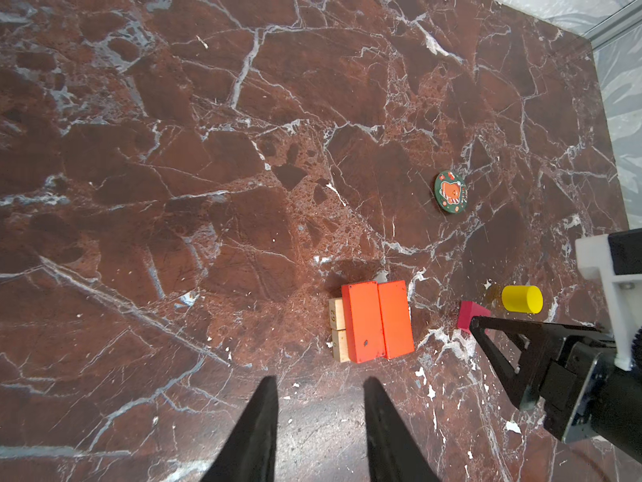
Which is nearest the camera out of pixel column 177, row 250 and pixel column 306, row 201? pixel column 177, row 250
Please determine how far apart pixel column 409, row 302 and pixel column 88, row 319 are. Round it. approximately 27cm
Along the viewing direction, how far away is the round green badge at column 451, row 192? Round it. approximately 32cm
